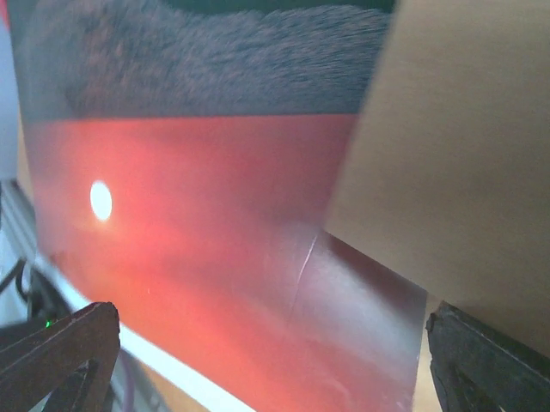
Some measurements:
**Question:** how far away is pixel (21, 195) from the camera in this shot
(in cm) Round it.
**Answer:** 44 cm

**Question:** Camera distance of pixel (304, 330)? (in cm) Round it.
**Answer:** 13 cm

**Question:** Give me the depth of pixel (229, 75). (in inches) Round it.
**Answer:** 5 in

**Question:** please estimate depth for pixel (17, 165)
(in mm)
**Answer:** 452 mm

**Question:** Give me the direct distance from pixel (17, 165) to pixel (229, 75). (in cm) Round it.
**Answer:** 45 cm

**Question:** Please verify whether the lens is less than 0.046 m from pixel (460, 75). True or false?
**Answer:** false

